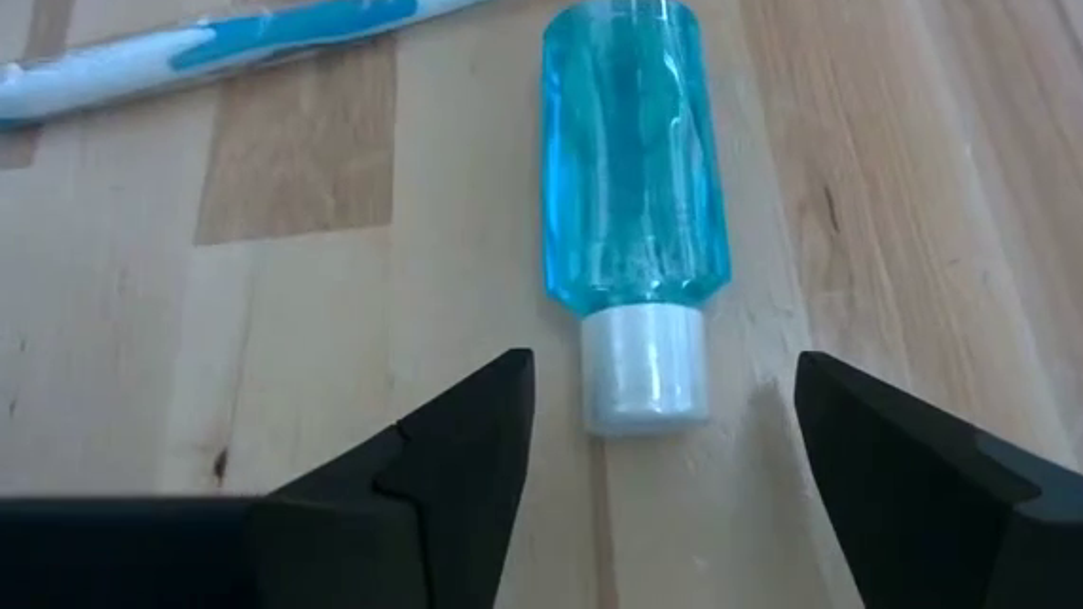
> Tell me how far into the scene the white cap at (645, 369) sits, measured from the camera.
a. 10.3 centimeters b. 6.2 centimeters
a.
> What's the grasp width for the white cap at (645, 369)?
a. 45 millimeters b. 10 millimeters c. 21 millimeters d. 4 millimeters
c.
